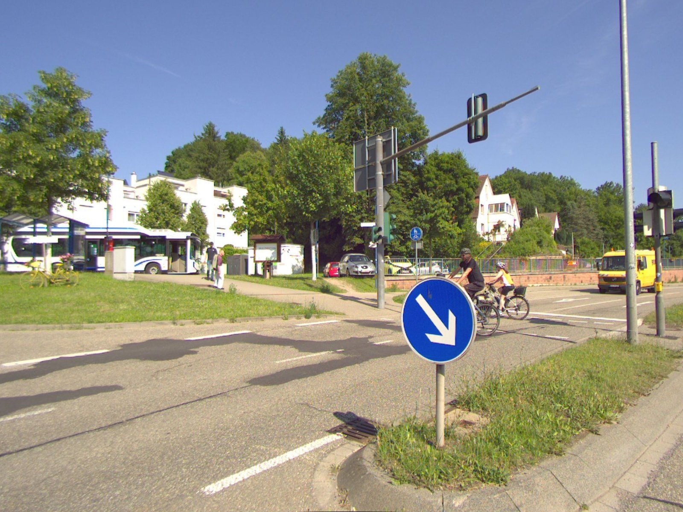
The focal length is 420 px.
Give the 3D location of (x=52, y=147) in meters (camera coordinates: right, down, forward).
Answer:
(-11.15, -4.01, 16.52)

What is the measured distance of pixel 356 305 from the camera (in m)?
15.1

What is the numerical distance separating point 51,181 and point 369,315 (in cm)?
1331

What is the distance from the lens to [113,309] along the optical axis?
38.9 ft

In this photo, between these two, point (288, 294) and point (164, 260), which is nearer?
point (288, 294)

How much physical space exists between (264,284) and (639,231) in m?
15.3

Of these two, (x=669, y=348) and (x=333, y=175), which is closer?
(x=669, y=348)

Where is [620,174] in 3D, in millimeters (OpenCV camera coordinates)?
(5163, -1451, 7660)

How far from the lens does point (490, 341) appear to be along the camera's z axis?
27.5ft

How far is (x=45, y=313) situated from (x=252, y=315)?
5338 millimetres

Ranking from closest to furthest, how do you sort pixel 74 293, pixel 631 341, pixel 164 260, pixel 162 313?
1. pixel 631 341
2. pixel 162 313
3. pixel 74 293
4. pixel 164 260

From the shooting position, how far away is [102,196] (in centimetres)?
1846

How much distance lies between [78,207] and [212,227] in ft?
55.3

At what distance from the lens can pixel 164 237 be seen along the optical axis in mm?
26288

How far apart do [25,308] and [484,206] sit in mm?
52810

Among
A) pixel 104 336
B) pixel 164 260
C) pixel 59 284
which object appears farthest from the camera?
pixel 164 260

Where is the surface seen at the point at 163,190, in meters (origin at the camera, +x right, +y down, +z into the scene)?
(-15.50, -5.44, 37.04)

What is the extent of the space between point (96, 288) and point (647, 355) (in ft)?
52.5

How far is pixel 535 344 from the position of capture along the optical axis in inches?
317

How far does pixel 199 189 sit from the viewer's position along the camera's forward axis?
60080mm

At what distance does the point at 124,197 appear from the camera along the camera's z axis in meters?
53.6

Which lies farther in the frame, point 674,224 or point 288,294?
point 288,294

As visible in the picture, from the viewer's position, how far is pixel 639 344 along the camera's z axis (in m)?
7.12
